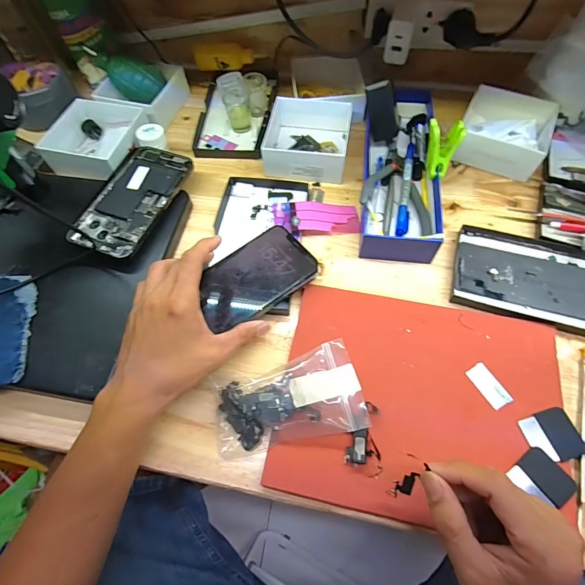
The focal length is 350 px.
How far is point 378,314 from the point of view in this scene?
36.0 cm

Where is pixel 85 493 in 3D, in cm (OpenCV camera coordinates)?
(-15.5, 15.1, 26.5)

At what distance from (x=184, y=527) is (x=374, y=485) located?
28.9 cm

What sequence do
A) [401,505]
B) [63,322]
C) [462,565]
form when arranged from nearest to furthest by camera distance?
[462,565] → [401,505] → [63,322]

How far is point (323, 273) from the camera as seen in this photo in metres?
0.396

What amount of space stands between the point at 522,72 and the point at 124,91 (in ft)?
1.746

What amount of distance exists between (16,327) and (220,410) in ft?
0.714

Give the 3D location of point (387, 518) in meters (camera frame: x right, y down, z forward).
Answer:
(0.075, 0.179, 0.279)

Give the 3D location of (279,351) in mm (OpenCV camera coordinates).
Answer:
(-13, 60, 357)

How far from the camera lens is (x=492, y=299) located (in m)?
0.368

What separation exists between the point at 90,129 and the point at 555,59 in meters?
0.603

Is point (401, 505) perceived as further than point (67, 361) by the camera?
No

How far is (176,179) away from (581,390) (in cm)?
47.0

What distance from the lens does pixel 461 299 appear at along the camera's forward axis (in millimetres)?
366

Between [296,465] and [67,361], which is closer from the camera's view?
[296,465]

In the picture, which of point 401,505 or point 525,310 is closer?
point 401,505

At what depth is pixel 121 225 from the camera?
15.26 inches

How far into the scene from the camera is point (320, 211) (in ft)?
1.391

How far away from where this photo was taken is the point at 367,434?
30.4 centimetres

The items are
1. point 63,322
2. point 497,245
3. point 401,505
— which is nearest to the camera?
point 401,505

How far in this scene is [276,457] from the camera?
0.304 meters

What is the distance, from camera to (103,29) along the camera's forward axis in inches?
19.35

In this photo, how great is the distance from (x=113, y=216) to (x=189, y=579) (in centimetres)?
41.8
